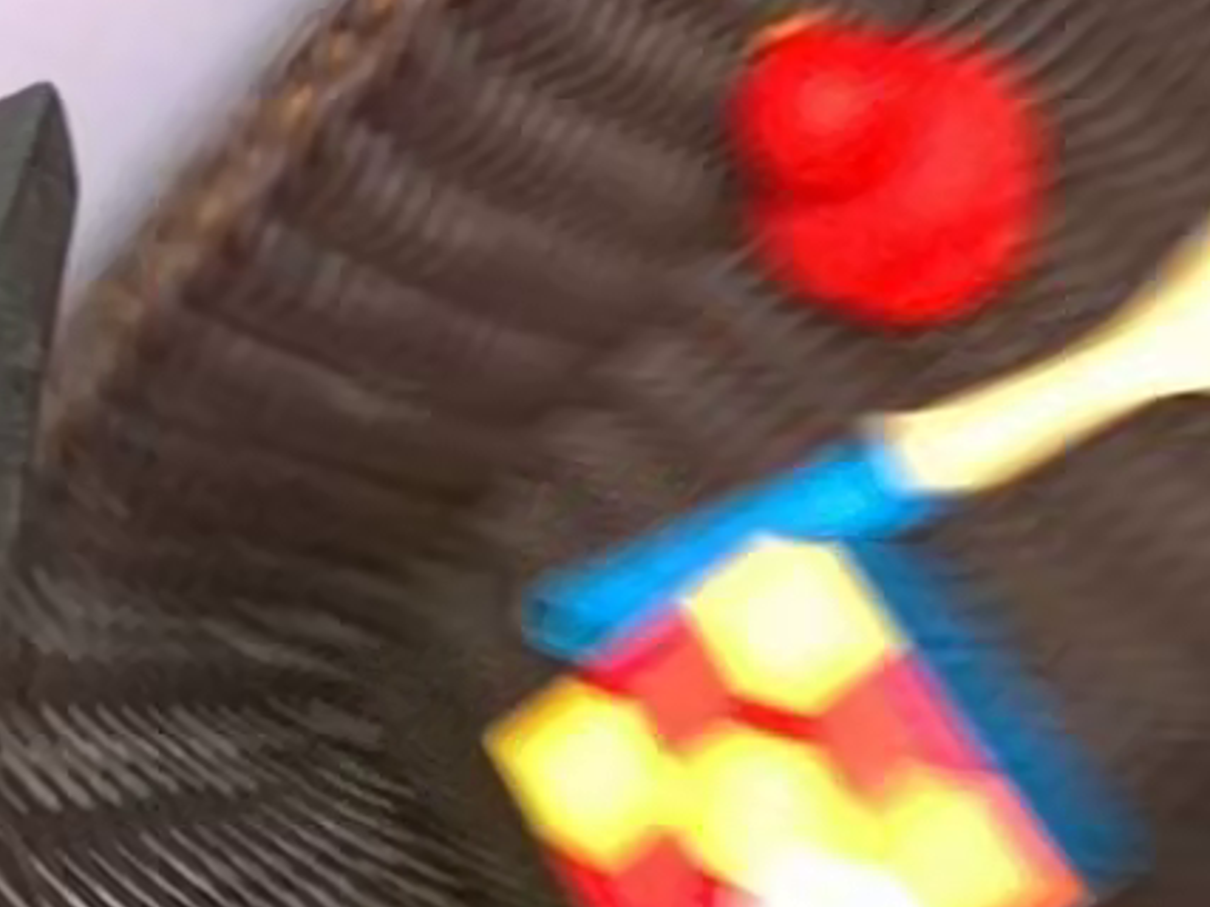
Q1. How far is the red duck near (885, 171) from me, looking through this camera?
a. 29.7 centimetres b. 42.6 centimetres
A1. a

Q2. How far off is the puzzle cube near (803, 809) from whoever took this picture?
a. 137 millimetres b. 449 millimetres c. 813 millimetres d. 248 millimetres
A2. d

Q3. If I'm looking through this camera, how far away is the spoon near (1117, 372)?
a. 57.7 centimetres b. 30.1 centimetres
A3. b

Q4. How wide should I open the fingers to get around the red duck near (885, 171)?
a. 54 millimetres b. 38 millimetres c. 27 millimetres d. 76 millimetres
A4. a

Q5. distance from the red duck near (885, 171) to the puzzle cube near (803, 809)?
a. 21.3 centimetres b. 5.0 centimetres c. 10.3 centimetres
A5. c

